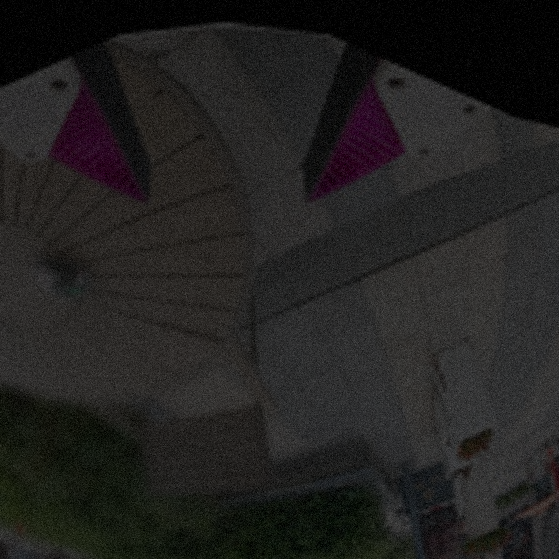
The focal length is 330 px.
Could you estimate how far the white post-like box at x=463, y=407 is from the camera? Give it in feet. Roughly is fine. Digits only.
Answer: 6
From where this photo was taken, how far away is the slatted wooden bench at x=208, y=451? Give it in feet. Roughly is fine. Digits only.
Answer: 3
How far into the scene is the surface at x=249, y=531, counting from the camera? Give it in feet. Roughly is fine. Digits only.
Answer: 9
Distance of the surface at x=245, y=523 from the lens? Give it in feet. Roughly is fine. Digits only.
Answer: 9
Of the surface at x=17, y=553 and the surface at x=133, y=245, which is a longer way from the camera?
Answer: surface at x=17, y=553
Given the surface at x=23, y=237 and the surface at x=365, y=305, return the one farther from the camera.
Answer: surface at x=365, y=305
